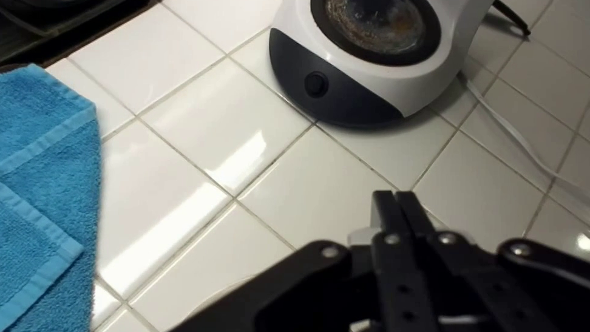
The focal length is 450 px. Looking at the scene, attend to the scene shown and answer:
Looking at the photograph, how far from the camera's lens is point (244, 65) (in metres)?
0.452

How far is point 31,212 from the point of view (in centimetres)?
32.3

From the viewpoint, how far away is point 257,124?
41.9 cm

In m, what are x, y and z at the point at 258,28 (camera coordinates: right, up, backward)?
(-0.039, 0.148, -0.481)

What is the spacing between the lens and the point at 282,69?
0.430 m

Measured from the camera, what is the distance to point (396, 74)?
409mm

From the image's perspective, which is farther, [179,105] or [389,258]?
[179,105]

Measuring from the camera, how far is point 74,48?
1.376ft

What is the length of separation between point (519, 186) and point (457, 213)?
0.086 meters

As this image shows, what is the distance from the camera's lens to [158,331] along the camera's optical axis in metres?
0.312

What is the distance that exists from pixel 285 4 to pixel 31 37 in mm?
230

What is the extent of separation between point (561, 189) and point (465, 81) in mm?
155

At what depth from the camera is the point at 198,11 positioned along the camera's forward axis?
47.5 centimetres

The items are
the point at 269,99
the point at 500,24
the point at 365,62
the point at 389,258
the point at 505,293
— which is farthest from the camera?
the point at 500,24

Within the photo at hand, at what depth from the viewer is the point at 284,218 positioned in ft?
1.228

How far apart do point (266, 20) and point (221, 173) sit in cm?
20.0

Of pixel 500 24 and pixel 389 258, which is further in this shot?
pixel 500 24

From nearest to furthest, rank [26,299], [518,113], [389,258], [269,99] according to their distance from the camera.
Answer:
[389,258], [26,299], [269,99], [518,113]

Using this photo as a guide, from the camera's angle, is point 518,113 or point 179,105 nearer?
point 179,105

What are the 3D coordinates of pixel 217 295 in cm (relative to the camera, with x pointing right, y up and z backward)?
(-5.7, -9.5, -33.2)

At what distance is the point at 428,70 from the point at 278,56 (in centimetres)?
14.5

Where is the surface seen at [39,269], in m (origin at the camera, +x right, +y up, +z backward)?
(-0.172, -0.070, -0.310)

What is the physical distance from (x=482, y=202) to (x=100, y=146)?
349 millimetres
